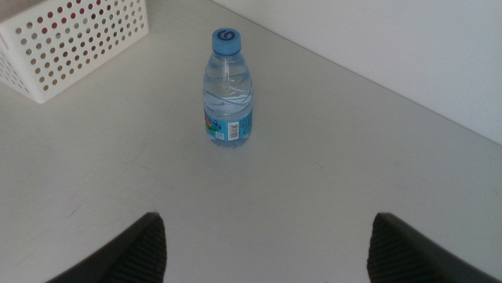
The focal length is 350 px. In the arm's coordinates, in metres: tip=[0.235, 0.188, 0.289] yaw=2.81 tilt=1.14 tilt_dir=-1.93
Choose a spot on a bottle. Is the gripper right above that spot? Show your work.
Bottle: at (227, 91)
Spot straight below the gripper: below the image
Offset right in the image ≈ -0.026 m
Offset up in the image ≈ 0.267 m
Image right, in the arm's axes = (cos(yaw), sin(yaw)) = (cos(2.81), sin(2.81)) = (-0.946, 0.326)
Image up, in the arm's axes = (-sin(yaw), cos(yaw)) = (-0.326, -0.946)
Move = offset right * image right + offset up * image up = -0.026 * (-0.946, 0.326) + 0.267 * (-0.326, -0.946) = (-0.062, -0.261) m
New position = tip + move = (0.235, 0.188) + (-0.062, -0.261) = (0.173, -0.073) m
Length of the move = sqrt((-0.062)^2 + (-0.261)^2) = 0.268 m
Lined up (within 0.02 m)? 0.268 >= 0.02, so no
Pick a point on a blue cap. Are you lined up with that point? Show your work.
Blue cap: at (225, 35)
Spot straight below the gripper: below the image
Offset right in the image ≈ -0.030 m
Offset up in the image ≈ 0.291 m
Image right, in the arm's axes = (cos(yaw), sin(yaw)) = (cos(2.81), sin(2.81)) = (-0.946, 0.326)
Image up, in the arm's axes = (-sin(yaw), cos(yaw)) = (-0.326, -0.946)
Move = offset right * image right + offset up * image up = -0.030 * (-0.946, 0.326) + 0.291 * (-0.326, -0.946) = (-0.066, -0.285) m
New position = tip + move = (0.235, 0.188) + (-0.066, -0.285) = (0.169, -0.097) m
Length of the move = sqrt((-0.066)^2 + (-0.285)^2) = 0.293 m
Lined up (within 0.02 m)? 0.293 >= 0.02, so no
